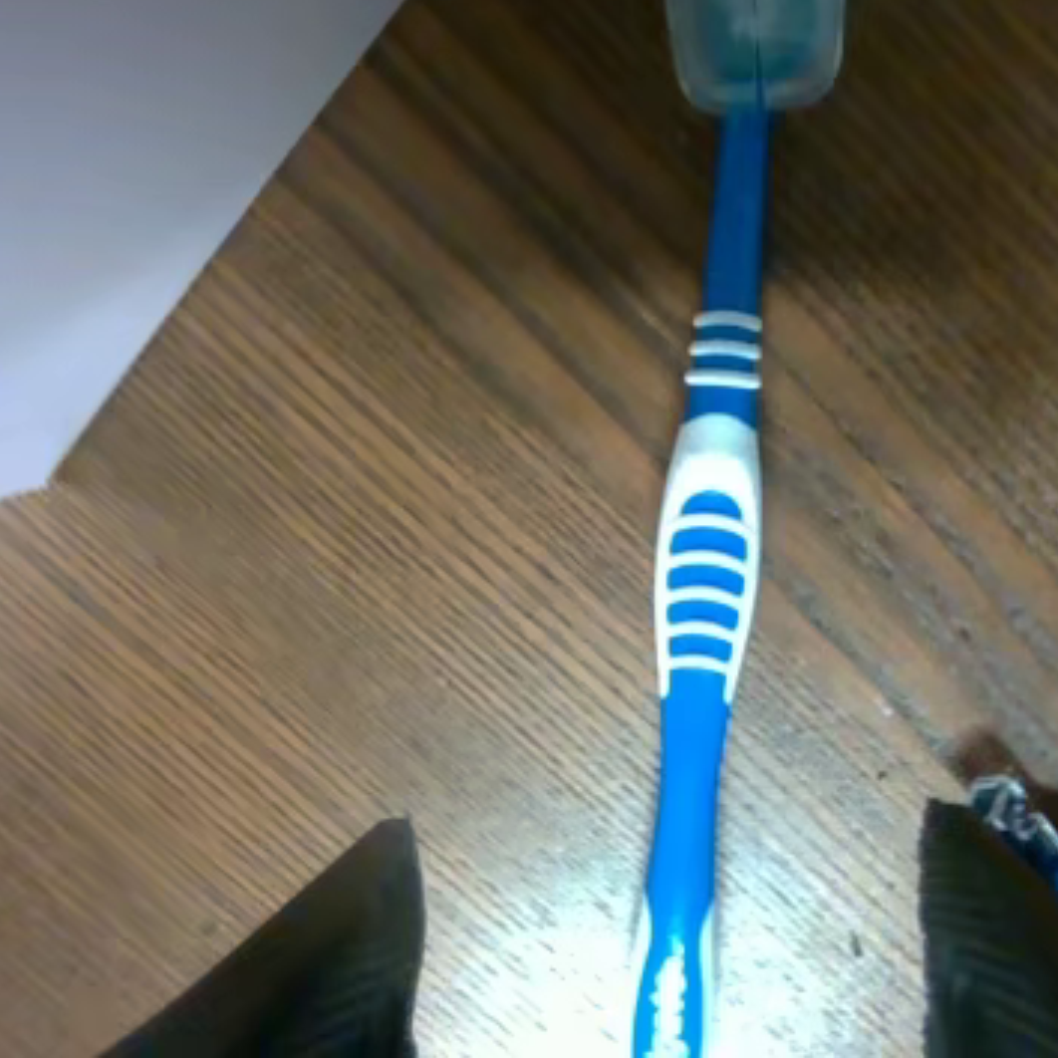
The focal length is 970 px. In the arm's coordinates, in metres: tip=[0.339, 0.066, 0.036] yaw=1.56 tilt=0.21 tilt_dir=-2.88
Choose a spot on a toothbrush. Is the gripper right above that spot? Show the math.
Toothbrush: at (706, 530)
Spot straight below the gripper: (650, 714)
Gap right in the picture ~ 0.007 m
Gap up in the picture ~ 0.027 m
Picture right, in the arm's axes = (cos(yaw), sin(yaw)) = (cos(1.56), sin(1.56)) = (0.011, 1.000)
Picture up, in the arm's axes = (-sin(yaw), cos(yaw)) = (-1.000, 0.011)
Move = gap right * picture right + gap up * picture up = 0.007 * (0.011, 1.000) + 0.027 * (-1.000, 0.011) = (-0.027, 0.007) m
Target = tip + move = (0.339, 0.066) + (-0.027, 0.007) = (0.312, 0.073) m
Distance to move = sqrt((-0.027)**2 + 0.007**2) = 0.028 m
Lined up (within 0.02 m)? 0.028 >= 0.02, so no
